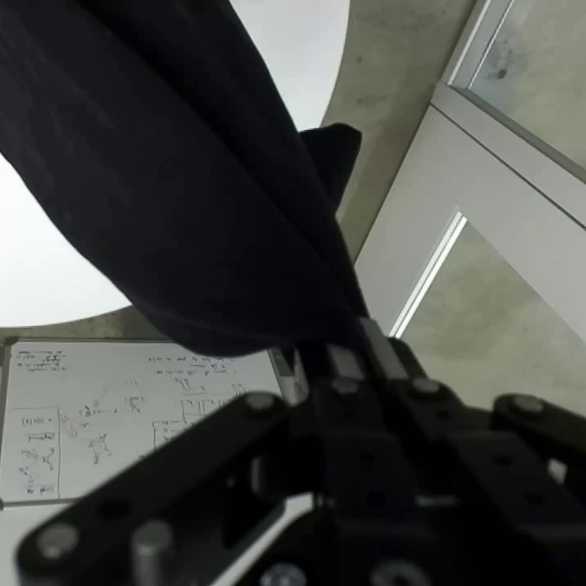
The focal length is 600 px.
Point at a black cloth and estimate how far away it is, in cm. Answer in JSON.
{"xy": [172, 180], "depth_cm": 16.0}
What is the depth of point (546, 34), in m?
1.552
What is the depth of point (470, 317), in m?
2.193
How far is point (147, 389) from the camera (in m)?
1.956
